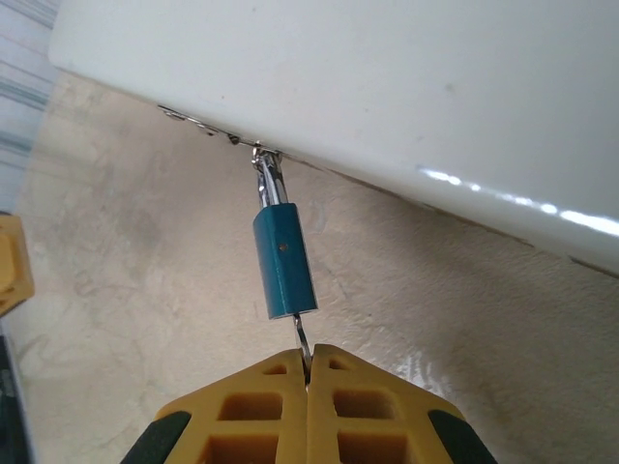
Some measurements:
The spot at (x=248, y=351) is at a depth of 16.2 cm.
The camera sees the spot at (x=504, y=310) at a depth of 10.0 cm.
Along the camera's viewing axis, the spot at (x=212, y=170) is 20.9 cm out.
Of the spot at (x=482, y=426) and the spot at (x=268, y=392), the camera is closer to the spot at (x=268, y=392).
